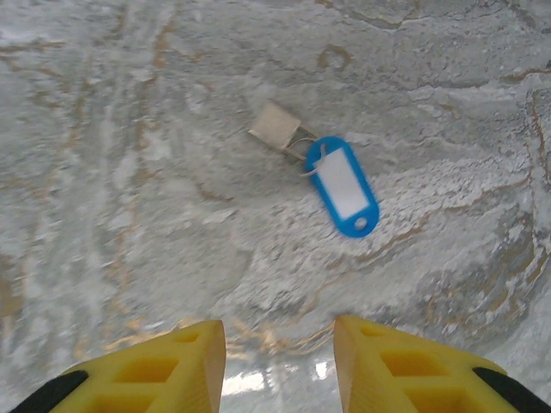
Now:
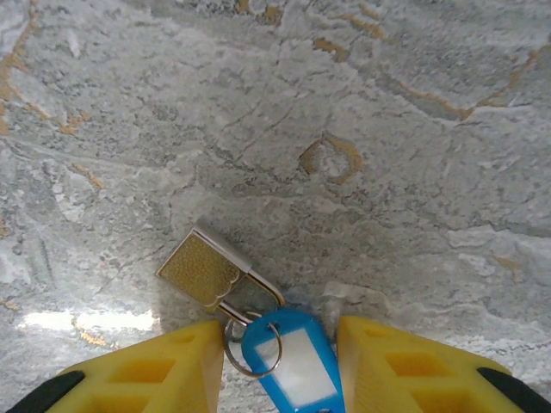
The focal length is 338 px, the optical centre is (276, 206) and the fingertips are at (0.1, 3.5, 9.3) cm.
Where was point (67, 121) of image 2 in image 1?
[194, 56]
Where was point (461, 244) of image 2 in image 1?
[416, 98]
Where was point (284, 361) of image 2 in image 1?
[331, 175]
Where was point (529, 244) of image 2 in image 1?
[454, 93]
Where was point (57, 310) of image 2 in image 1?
[186, 176]
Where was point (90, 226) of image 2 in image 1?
[206, 115]
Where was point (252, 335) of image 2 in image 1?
[311, 155]
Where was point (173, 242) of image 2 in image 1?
[254, 118]
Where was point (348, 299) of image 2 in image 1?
[360, 143]
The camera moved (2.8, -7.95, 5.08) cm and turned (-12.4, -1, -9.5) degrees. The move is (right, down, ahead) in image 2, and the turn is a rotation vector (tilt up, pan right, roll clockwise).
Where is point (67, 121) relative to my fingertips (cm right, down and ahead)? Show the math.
Same point in image 1: (194, 56)
Lens distortion: small
Without the rotation = (194, 56) rotated by (12.4, 1, 9.5) degrees = (225, -55)
Parallax in y = -55 - 121 = -176 px
Pixels from centre = -55 - 206 = -261 px
Depth = (focal length * move down - pixels from centre * move ahead) / parallax = (338 * (-7.95) - (-261) * 5.08) / (-176) = (-2687.1 - (-1325.88)) / (-176) = -1361.22 / (-176) = 7.7 cm
Right of the camera = (x - centre x) * depth / focal length = (67 - 276) * 7.7 / 338 = -4.8 cm
Down from the camera = (y - centre y) * depth / focal length = (121 - 206) * 7.7 / 338 = -1.9 cm
Offset = (right, down, depth) - fingertips = (-4.8, -1.9, 7.7) - (0.1, 3.5, 9.3) = (-4.9, -5.4, -1.6) cm
Between the fingers? no
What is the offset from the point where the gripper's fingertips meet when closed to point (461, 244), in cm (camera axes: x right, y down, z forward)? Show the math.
Same point in image 1: (416, 98)
Lens distortion: small
Without the rotation = (416, 98) rotated by (12.4, 1, 9.5) degrees = (460, 38)
Parallax in y = 38 - 244 = -206 px
Pixels from centre = 38 - 206 = -168 px
Depth = (focal length * move down - pixels from centre * move ahead) / parallax = (338 * (-7.95) - (-168) * 5.08) / (-206) = (-2687.1 - (-853.44)) / (-206) = -1833.66 / (-206) = 8.9 cm
Right of the camera = (x - centre x) * depth / focal length = (461 - 276) * 8.9 / 338 = 4.9 cm
Down from the camera = (y - centre y) * depth / focal length = (244 - 206) * 8.9 / 338 = 1.0 cm
Offset = (right, down, depth) - fingertips = (4.9, 1.0, 8.9) - (0.1, 3.5, 9.3) = (4.8, -2.5, -0.4) cm
Between the fingers? no
